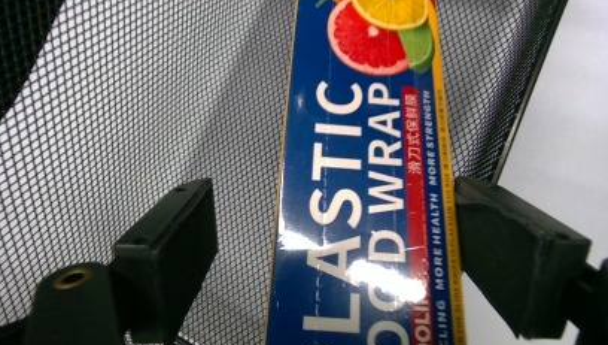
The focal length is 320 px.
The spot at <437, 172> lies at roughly 4 in from the camera.
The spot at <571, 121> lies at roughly 7 in from the camera.
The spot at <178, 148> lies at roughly 9 in from the camera.
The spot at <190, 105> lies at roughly 9 in from the camera.
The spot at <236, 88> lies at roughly 9 in from the camera.
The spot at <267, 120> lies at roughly 8 in from the camera.
